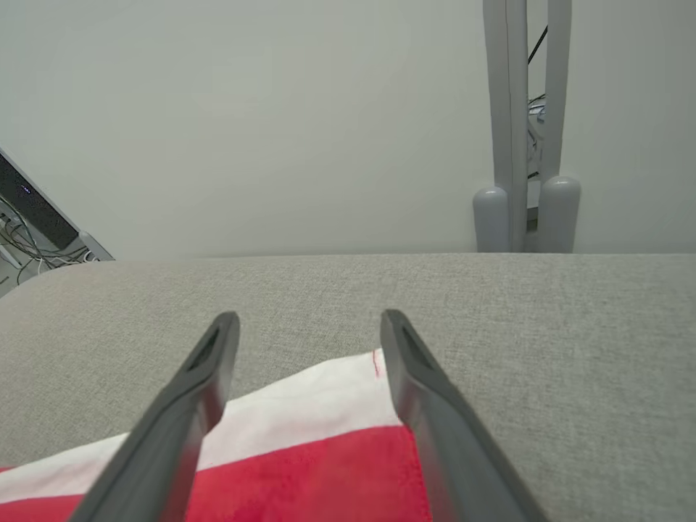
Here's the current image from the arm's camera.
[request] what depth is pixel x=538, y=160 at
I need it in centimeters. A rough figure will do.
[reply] 45 cm
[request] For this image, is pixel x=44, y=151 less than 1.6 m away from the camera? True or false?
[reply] true
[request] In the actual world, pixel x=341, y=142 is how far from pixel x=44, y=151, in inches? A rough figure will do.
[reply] 23 in
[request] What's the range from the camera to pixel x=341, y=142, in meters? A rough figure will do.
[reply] 0.49 m
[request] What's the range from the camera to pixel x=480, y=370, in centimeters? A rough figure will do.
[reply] 16 cm
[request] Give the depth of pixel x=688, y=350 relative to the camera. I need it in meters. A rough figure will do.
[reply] 0.14 m
